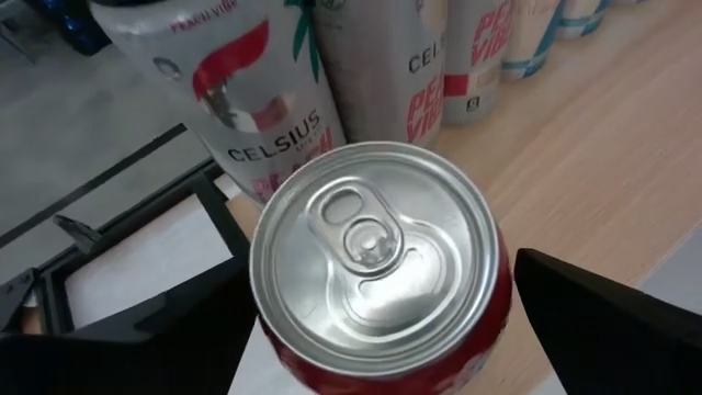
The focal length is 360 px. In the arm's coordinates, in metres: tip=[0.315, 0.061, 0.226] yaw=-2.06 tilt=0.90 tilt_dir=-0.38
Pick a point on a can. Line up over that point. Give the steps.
Can: at (381, 279)
Spot straight below the gripper: (387, 262)
Gap right in the picture ~ 0.000 m
Gap up in the picture ~ -0.016 m
Picture right, in the arm's axes = (cos(yaw), sin(yaw)) = (cos(-2.06), sin(-2.06)) = (-0.470, -0.883)
Picture up, in the arm's axes = (-sin(yaw), cos(yaw)) = (0.883, -0.470)
Move = gap right * picture right + gap up * picture up = 0.000 * (-0.470, -0.883) + (-0.016) * (0.883, -0.470) = (-0.014, 0.008) m
Target = tip + move = (0.315, 0.061) + (-0.014, 0.008) = (0.301, 0.069) m
Distance to move = sqrt((-0.014)**2 + 0.008**2) = 0.016 m
Lined up before moving (within 0.02 m)? 0.016 < 0.02, so yes
